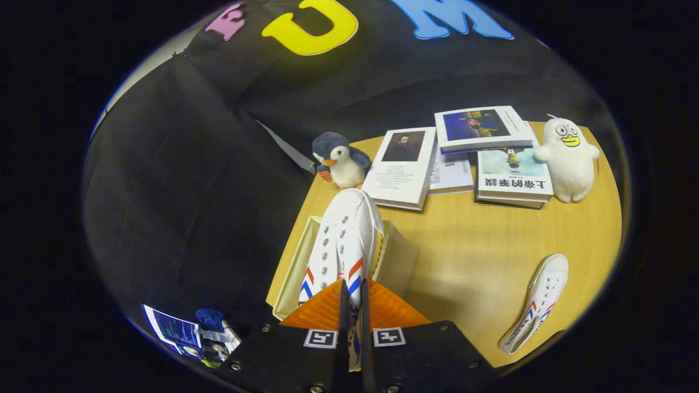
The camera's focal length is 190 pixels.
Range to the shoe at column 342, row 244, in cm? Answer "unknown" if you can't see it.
14.8cm

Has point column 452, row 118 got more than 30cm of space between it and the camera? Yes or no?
yes

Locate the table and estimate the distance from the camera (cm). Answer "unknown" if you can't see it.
column 475, row 244, 31.6cm

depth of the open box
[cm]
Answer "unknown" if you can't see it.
28.9cm

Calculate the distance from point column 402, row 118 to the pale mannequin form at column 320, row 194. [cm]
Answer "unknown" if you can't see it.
unknown

